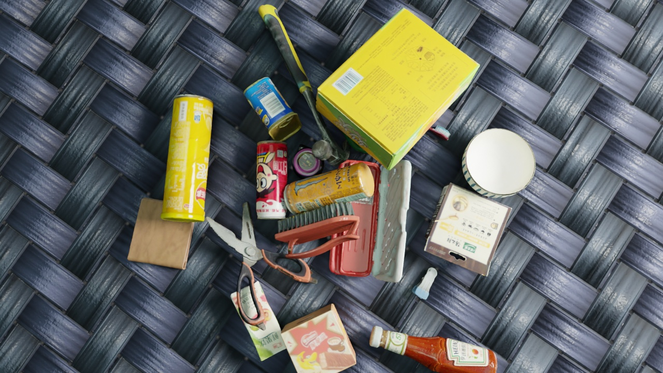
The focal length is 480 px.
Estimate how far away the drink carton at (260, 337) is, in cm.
80.8
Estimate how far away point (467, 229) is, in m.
0.78
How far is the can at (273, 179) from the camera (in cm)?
82.6
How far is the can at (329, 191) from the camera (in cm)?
78.9
